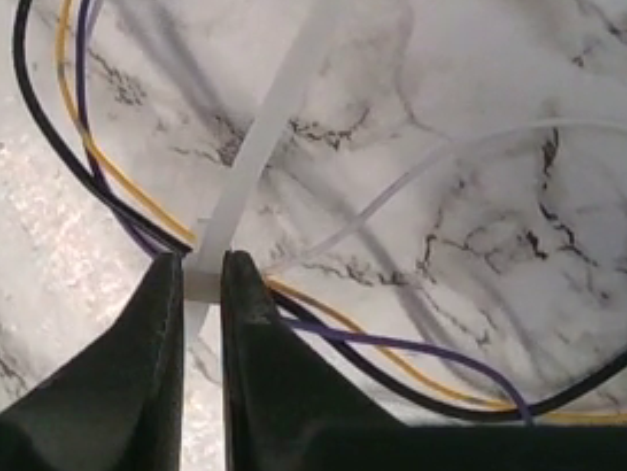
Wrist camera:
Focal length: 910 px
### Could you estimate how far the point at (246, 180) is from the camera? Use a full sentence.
In this image, the depth of the point at (246, 180) is roughly 21.3 cm.

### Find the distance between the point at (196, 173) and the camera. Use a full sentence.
The point at (196, 173) is at a depth of 21.7 cm.

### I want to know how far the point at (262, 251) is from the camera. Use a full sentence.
In camera coordinates, the point at (262, 251) has a depth of 21.6 cm.

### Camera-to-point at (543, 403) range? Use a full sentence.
The point at (543, 403) has a depth from the camera of 20.8 cm.

